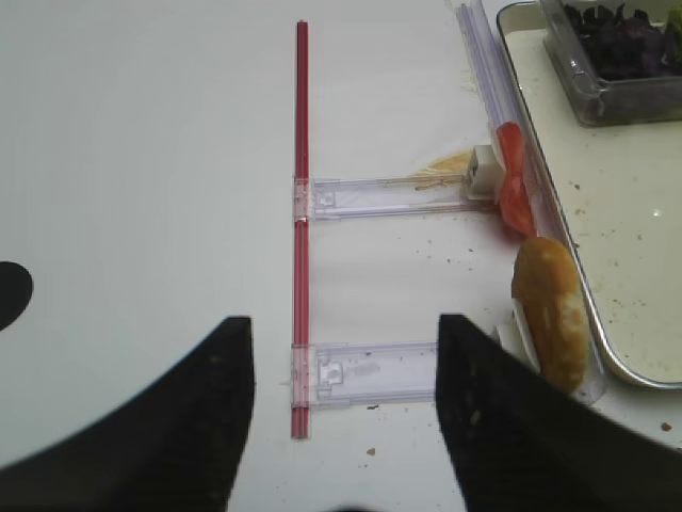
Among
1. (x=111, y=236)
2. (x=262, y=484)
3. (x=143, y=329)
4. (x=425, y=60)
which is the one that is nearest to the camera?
(x=262, y=484)

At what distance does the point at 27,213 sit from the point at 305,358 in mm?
257

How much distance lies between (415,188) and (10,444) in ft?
1.053

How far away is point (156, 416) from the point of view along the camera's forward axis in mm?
76

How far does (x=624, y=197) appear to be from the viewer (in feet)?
1.299

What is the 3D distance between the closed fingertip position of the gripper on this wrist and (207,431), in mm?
43

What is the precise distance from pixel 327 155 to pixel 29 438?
286 millimetres

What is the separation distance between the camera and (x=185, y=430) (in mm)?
74

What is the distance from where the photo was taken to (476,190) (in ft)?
1.278

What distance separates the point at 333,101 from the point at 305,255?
0.532 ft

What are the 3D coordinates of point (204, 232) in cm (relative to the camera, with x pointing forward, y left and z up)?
(39.9, 10.6, 0.0)

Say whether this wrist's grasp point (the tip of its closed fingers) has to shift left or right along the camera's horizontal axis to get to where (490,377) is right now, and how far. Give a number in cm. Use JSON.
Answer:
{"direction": "right", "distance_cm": 2.4}

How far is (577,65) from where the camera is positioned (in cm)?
43.3

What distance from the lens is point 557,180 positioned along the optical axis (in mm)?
408

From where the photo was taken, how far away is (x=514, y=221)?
0.364 metres

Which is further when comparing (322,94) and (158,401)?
(322,94)

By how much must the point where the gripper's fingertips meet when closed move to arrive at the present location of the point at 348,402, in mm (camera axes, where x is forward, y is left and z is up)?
(203, -3, -78)

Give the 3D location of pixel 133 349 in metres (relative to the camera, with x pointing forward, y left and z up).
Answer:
(0.350, 0.139, -0.078)

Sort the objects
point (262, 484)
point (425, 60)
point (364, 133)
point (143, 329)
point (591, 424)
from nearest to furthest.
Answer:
1. point (591, 424)
2. point (262, 484)
3. point (143, 329)
4. point (364, 133)
5. point (425, 60)

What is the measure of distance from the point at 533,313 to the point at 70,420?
285mm

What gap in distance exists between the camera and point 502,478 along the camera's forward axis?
7.8cm

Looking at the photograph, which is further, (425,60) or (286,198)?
(425,60)

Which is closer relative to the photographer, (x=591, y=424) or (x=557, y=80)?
(x=591, y=424)

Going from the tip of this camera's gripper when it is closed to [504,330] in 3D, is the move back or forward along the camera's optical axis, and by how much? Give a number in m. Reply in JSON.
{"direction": "forward", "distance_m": 0.177}

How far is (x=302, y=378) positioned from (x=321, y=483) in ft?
0.203

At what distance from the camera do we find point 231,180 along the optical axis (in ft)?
1.399

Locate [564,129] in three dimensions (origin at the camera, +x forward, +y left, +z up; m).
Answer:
(0.437, -0.185, 0.085)
